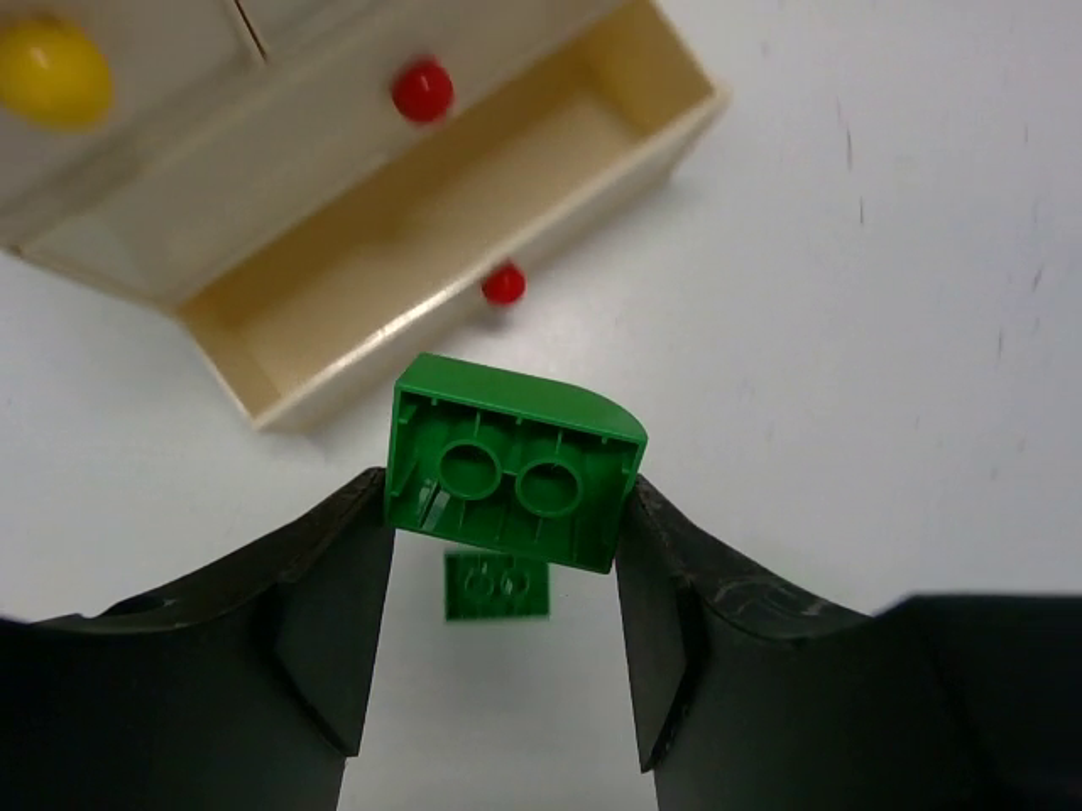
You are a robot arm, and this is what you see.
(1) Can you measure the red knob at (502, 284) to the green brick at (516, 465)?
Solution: 0.165 meters
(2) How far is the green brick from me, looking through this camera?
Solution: 0.130 meters
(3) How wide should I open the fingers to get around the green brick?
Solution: 0.048 meters
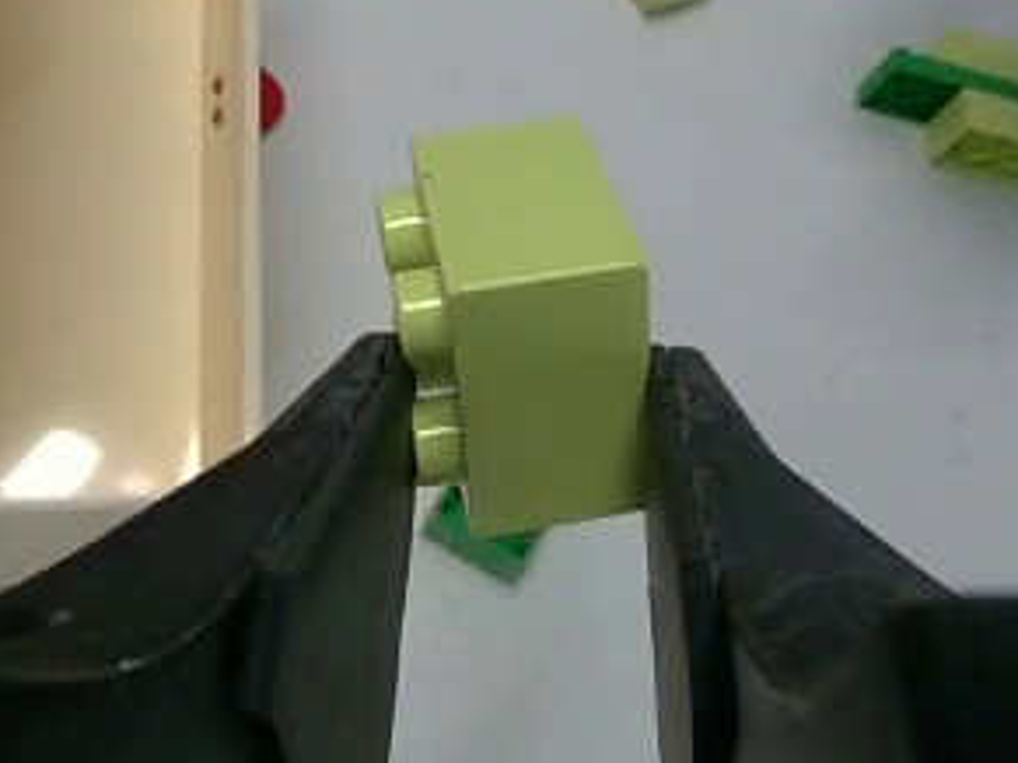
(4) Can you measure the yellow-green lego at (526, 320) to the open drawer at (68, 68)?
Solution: 0.273 meters
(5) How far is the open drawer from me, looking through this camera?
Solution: 0.365 meters
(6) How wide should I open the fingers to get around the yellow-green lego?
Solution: 0.024 meters
